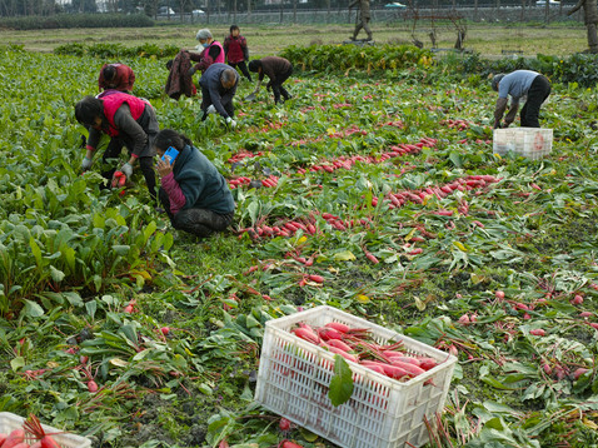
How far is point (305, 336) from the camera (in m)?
3.399
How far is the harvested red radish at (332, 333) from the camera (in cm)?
351.6
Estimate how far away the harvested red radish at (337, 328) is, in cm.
358.2
